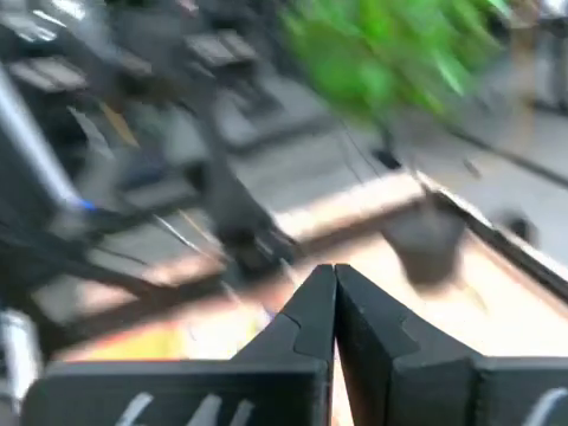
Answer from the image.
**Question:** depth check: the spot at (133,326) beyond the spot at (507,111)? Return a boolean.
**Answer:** false

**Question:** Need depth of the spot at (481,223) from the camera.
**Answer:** 24.4 inches

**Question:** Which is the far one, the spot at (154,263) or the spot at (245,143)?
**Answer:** the spot at (245,143)

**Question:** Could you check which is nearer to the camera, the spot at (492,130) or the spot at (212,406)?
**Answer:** the spot at (212,406)

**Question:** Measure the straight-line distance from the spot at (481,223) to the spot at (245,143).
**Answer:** 23.5 inches

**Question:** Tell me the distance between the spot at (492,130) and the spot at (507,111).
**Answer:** 16.7 inches

